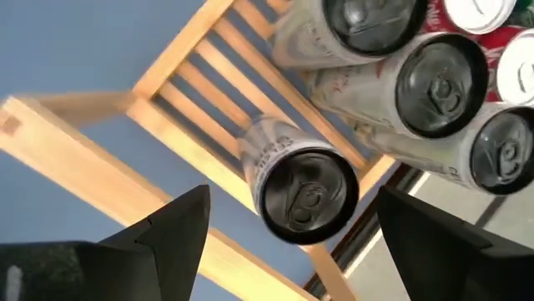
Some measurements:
Question: Trimming a strip off just one side edge, which side, left or right, would you crop to cut out the tall dark-topped can at (335, 33) but keep the white can at (516, 62)?
Answer: Left.

Question: Does nudging the tall dark-topped can at (335, 33) on its left side, as the camera sees it, move it farther or closer, relative to the white can at (516, 62)?
Answer: Closer.

Question: First claim: the white can at (516, 62) is not nearer the camera than the tall dark-topped can at (335, 33). Second claim: the tall dark-topped can at (335, 33) is not nearer the camera than the white can at (516, 62). Which is mistaken, the second claim or the first claim?
Answer: The second claim.

